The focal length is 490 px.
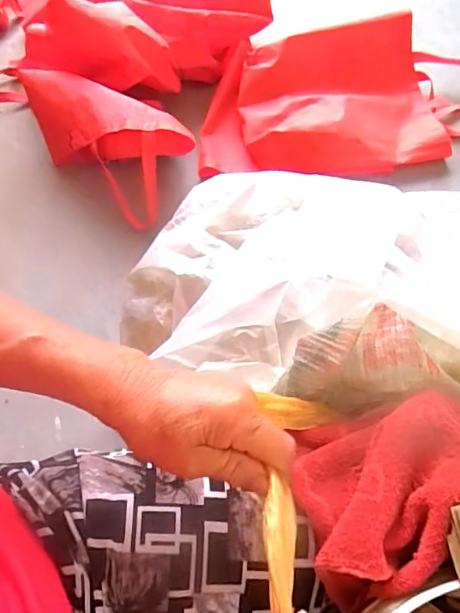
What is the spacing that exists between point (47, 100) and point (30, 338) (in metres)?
0.754

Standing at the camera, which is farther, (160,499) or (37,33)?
(37,33)

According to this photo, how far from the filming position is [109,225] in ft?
3.044

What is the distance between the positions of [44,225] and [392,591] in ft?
2.844

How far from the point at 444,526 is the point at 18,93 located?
3.913 ft

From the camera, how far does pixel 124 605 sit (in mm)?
337

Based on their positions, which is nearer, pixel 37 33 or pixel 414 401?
pixel 414 401

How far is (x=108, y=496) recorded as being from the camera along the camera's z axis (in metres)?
0.377

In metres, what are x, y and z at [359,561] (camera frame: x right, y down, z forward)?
(0.085, 0.168, 0.321)

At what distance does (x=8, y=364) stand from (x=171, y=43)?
2.952 feet

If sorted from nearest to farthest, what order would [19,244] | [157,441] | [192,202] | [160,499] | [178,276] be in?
1. [157,441]
2. [160,499]
3. [178,276]
4. [192,202]
5. [19,244]

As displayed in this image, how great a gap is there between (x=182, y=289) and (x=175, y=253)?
0.054 m

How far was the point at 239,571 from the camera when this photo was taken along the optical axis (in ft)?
1.193

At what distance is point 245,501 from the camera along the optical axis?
0.385 m

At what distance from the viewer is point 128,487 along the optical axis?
0.384m

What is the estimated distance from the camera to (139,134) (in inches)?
32.36

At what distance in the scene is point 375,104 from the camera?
38.90 inches

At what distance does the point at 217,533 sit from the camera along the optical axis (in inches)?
14.54

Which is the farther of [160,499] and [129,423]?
[160,499]

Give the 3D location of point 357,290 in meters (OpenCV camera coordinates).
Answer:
(0.117, -0.015, 0.441)

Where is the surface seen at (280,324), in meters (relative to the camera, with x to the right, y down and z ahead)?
(0.058, 0.021, 0.560)

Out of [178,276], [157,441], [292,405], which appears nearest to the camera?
[157,441]

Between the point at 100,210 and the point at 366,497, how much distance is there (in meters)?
0.775
